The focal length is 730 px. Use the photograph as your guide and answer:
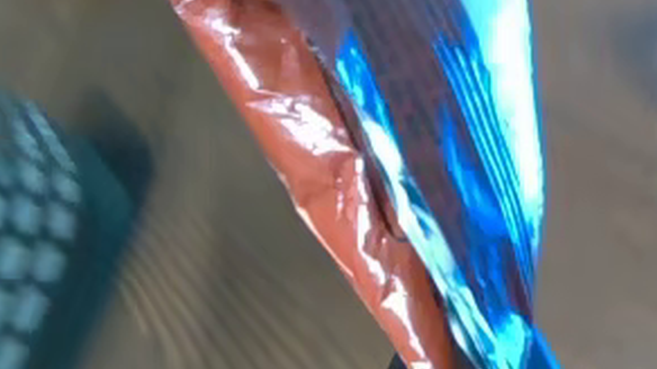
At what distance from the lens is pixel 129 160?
23.47 inches

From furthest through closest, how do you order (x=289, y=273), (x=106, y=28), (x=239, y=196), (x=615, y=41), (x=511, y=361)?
(x=106, y=28), (x=239, y=196), (x=289, y=273), (x=615, y=41), (x=511, y=361)

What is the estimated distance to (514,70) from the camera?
0.074 metres

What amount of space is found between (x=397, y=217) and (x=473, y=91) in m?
0.015

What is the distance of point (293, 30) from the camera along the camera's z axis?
0.069 metres

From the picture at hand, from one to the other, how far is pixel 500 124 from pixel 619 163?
0.647 ft

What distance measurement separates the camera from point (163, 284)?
50.6 cm

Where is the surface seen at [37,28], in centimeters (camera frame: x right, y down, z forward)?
(-30.5, -16.9, 82.5)

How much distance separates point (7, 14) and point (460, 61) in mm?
825

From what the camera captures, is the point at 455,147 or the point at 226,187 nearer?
the point at 455,147

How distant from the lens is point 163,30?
1.989ft

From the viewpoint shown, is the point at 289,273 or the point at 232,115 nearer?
the point at 289,273

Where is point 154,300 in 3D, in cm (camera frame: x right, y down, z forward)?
(-10.9, 7.3, 51.0)

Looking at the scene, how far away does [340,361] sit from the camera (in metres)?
0.350

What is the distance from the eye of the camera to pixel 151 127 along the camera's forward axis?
580mm

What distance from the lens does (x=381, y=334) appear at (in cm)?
33.3

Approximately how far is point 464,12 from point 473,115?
11mm

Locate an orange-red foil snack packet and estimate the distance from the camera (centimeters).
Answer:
[361, 88], 6.9 centimeters
